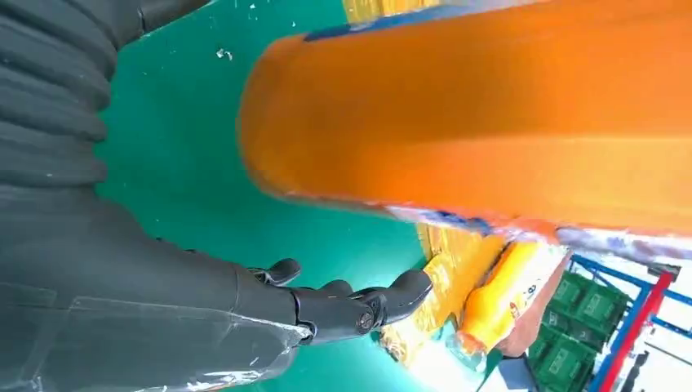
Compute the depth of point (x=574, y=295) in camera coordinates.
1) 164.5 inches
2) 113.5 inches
2
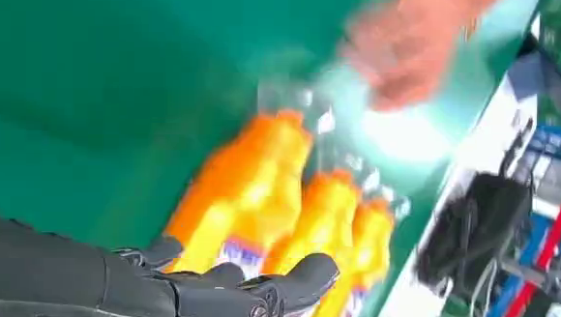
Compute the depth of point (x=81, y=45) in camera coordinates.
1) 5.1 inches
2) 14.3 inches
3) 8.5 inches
3
